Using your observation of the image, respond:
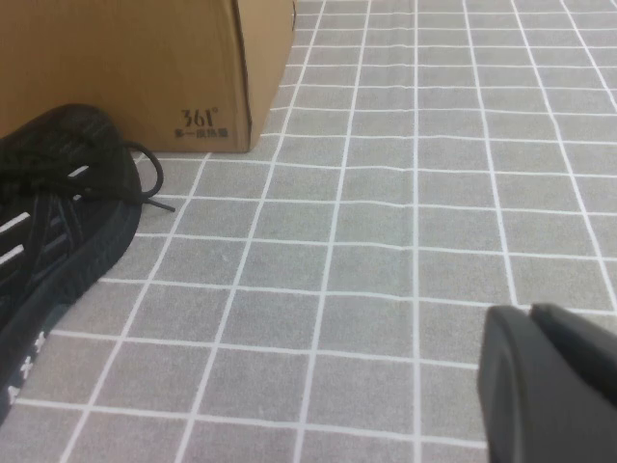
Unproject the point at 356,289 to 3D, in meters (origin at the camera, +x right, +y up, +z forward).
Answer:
(0.029, -0.027, 0.304)

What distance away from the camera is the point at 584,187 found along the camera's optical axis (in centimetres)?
36.0

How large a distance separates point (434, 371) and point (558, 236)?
0.122 metres

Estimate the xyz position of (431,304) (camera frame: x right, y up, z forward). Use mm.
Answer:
(66, -33, 294)

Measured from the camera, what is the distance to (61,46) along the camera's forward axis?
37.0cm

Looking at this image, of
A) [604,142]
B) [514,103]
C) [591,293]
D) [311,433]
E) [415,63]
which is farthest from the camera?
[415,63]

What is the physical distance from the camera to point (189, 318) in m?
0.296

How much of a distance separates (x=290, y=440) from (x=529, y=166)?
0.243m

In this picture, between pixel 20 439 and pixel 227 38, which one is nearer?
pixel 20 439

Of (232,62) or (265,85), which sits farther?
(265,85)

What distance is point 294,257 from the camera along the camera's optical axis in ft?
1.070

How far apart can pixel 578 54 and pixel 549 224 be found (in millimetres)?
241

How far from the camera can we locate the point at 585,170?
0.373 meters

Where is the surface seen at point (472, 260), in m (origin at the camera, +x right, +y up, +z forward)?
(0.094, -0.012, 0.316)

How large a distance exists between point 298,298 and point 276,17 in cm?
25.5

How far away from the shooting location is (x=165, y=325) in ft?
0.962

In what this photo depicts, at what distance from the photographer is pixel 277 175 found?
0.388 metres

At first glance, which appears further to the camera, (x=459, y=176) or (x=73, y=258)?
(x=459, y=176)

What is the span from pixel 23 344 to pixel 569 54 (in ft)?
1.546

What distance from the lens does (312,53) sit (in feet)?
1.742

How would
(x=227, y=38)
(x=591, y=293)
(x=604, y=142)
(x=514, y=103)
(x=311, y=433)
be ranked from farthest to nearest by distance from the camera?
1. (x=514, y=103)
2. (x=604, y=142)
3. (x=227, y=38)
4. (x=591, y=293)
5. (x=311, y=433)

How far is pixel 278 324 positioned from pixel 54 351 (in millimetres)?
109

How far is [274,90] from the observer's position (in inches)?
18.30
